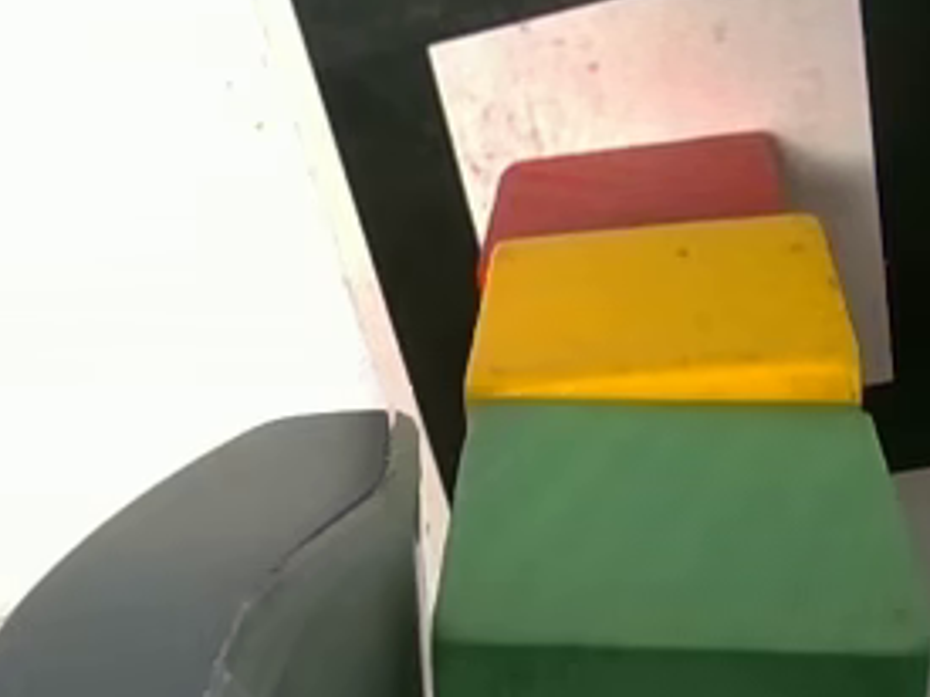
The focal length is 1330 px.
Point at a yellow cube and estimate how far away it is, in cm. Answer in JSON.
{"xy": [701, 309], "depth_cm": 14.3}
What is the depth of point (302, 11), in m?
0.196
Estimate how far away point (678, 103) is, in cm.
19.7
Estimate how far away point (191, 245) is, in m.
0.221
